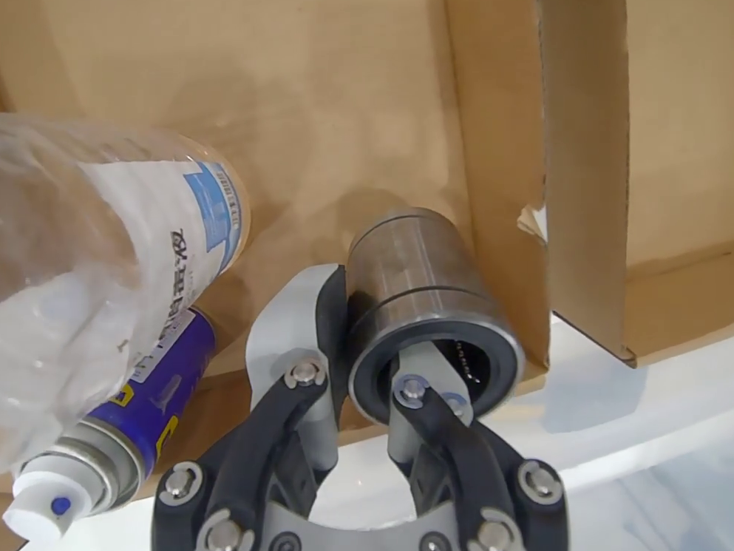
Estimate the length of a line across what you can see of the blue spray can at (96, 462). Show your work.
Real size ≈ 10.6 cm
Edge pixels: (20, 536), (214, 349)
Size in pixels = √((214 - 20)² + (536 - 349)²) = 269 px
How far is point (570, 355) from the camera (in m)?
0.24
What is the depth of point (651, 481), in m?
0.29
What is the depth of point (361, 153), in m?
0.17
